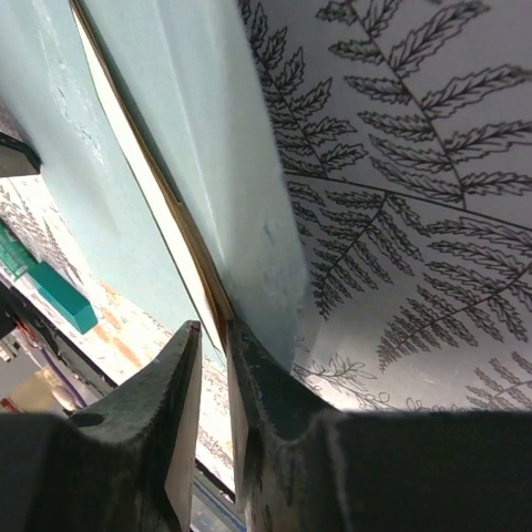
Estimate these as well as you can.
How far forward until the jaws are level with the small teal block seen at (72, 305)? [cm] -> 9.2 cm
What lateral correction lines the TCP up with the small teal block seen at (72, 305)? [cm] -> 8.8 cm to the left
